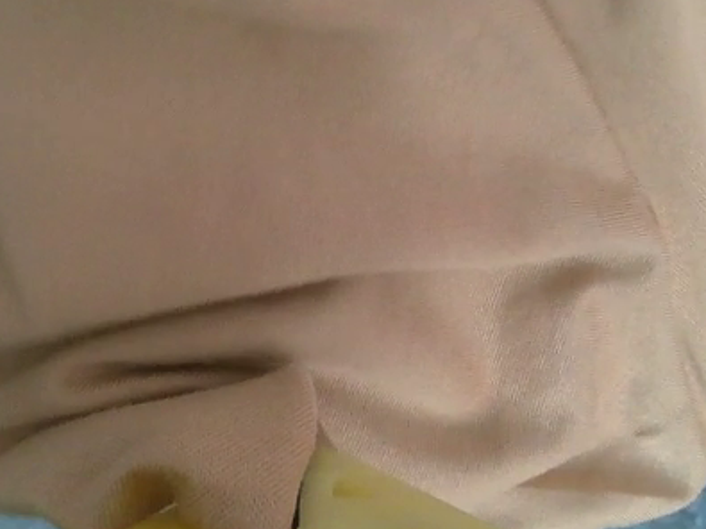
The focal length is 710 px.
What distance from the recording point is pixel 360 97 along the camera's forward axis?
0.314 ft

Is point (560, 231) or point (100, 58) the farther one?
point (560, 231)

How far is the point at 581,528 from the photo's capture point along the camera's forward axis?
0.486 feet

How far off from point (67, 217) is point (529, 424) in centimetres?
8.7

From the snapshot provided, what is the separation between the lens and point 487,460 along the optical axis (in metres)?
0.127

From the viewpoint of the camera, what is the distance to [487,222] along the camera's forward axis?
0.110 meters

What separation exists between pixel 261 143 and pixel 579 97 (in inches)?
1.97

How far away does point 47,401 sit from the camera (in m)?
0.087

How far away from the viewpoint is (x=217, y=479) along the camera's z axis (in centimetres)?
7.4

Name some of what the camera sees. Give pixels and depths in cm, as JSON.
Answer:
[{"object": "shirt", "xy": [256, 163], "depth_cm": 9.3}]

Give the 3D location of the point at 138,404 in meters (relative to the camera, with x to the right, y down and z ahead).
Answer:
(-0.028, 0.018, 0.089)

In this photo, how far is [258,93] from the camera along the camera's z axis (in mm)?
90

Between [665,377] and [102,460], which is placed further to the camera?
[665,377]

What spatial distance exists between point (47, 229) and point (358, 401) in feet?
0.174

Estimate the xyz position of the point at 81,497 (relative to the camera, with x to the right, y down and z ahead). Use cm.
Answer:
(-3.2, 2.8, 8.2)

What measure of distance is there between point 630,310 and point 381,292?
49 mm

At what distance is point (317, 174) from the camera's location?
0.319 ft

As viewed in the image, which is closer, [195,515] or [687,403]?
[195,515]
